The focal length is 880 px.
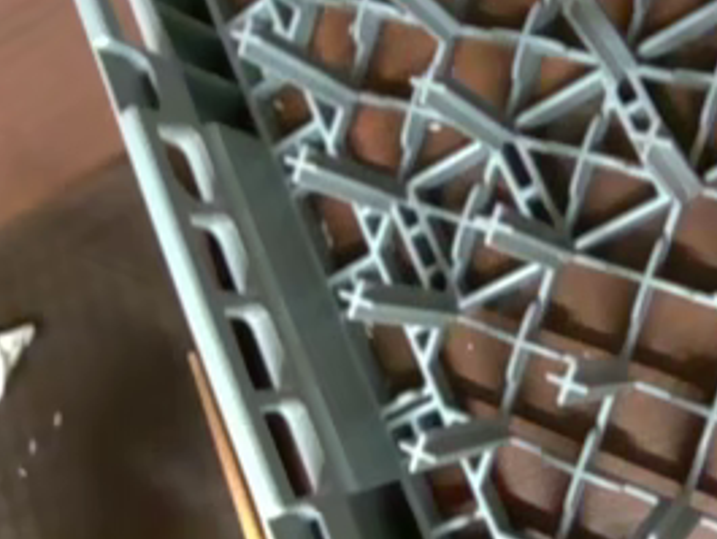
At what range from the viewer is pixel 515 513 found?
0.345 m

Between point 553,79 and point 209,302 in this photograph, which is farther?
point 553,79

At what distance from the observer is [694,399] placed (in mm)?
313

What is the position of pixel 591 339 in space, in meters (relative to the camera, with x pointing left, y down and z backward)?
(-0.091, 0.028, -0.338)

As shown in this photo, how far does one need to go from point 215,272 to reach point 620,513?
178 mm

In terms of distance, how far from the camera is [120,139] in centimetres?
46.8

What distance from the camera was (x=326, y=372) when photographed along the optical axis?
348 mm

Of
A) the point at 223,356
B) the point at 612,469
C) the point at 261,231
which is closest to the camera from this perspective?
the point at 223,356

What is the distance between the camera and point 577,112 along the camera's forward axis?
34.2 centimetres

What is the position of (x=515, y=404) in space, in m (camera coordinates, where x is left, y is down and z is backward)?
(-0.063, 0.054, -0.348)

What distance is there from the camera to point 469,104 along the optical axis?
35.2cm

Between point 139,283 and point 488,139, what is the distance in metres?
0.197

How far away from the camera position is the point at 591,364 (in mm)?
306

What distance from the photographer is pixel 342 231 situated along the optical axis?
15.50 inches

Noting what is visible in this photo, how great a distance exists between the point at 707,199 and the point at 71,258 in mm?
318

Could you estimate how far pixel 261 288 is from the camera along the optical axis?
13.38 inches

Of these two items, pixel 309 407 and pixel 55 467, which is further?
pixel 55 467

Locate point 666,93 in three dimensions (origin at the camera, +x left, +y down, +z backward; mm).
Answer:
(-116, -66, -326)

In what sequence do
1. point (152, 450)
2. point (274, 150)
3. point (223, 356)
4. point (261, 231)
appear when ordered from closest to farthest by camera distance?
point (223, 356)
point (261, 231)
point (274, 150)
point (152, 450)

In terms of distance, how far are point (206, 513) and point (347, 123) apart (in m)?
0.194

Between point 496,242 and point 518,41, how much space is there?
8.8 cm

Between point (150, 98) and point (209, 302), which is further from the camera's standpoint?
point (150, 98)

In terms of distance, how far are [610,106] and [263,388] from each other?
167 mm
